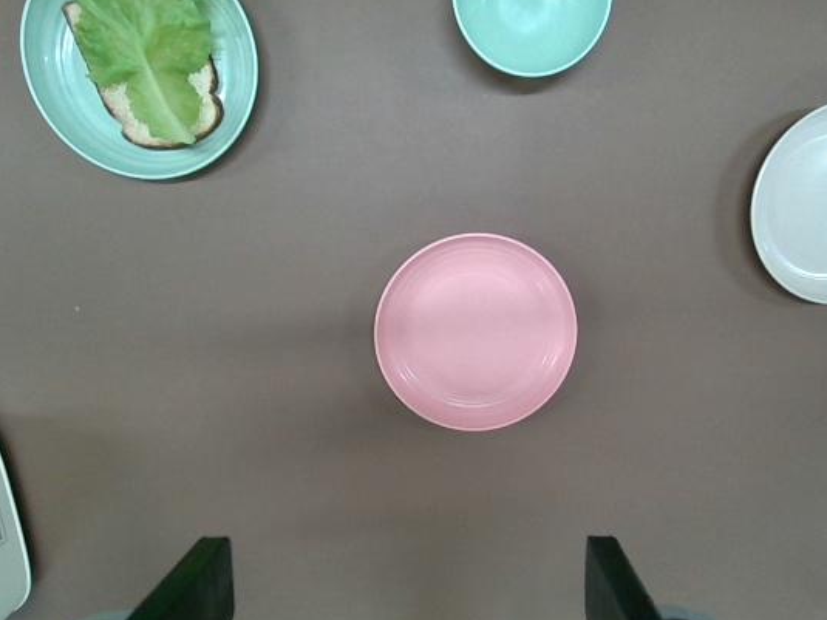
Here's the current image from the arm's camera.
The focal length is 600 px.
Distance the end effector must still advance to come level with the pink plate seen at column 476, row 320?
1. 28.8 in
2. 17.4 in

2. 17.4 in

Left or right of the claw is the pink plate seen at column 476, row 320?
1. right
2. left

1. right

